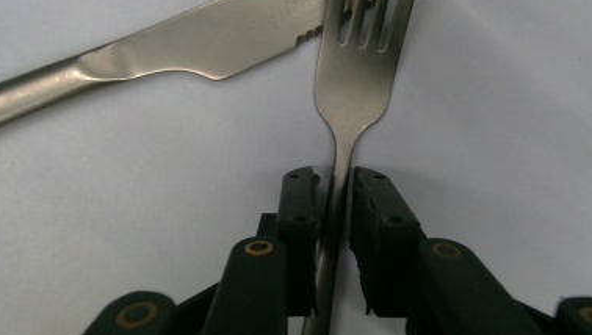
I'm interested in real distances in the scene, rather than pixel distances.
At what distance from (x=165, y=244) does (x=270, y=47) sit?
6.9cm

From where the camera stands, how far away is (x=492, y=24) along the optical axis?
9.9cm

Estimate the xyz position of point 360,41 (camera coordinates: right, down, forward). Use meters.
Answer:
(0.019, -0.037, 0.099)

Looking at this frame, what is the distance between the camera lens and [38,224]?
0.107 m

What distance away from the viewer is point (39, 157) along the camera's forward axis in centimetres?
10.4

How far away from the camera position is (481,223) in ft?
0.352

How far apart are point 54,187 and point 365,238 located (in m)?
0.096

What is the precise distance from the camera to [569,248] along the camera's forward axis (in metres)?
0.109

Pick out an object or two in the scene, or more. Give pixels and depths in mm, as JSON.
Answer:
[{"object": "fork", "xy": [356, 75], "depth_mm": 99}, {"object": "knife", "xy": [202, 47], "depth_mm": 99}]

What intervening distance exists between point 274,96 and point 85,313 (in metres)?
0.094

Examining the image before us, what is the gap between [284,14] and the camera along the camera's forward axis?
0.319ft

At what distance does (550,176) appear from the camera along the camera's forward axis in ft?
0.346

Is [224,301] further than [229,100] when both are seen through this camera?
No

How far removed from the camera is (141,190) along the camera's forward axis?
4.17 inches

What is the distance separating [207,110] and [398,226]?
2.59 inches

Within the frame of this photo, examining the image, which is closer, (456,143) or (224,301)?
(224,301)

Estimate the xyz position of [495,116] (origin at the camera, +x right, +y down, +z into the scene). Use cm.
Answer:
(6.1, -1.6, 10.3)
